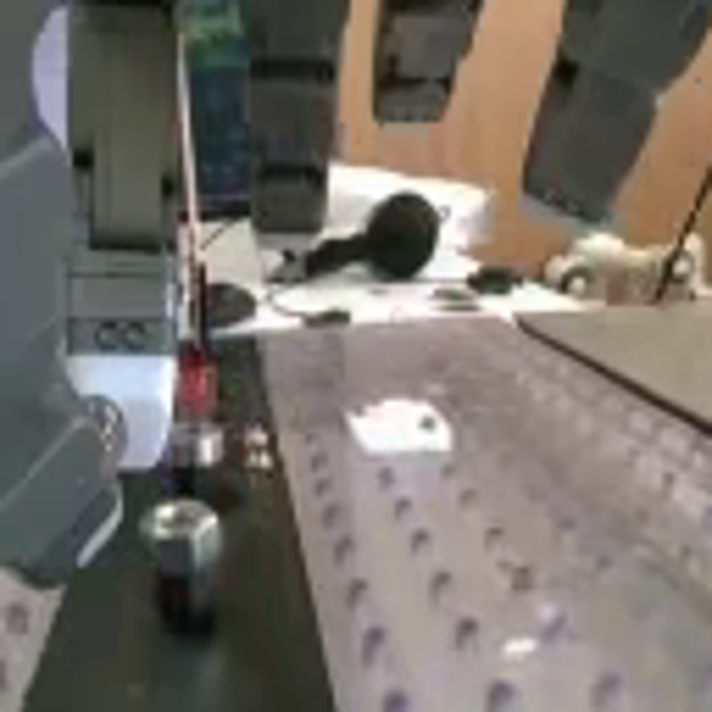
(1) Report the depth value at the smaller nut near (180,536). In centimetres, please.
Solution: The camera is 19.1 centimetres from the smaller nut near (180,536).
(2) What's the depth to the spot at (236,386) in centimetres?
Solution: Roughly 38.1 centimetres.
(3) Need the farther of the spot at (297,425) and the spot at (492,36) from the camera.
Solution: The spot at (492,36).
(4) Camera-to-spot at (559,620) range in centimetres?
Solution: Depth: 20.8 centimetres.
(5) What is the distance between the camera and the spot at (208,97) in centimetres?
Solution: Roughly 112.8 centimetres from the viewpoint.
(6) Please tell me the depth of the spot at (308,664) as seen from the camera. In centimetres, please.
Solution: I'd estimate 17.5 centimetres.
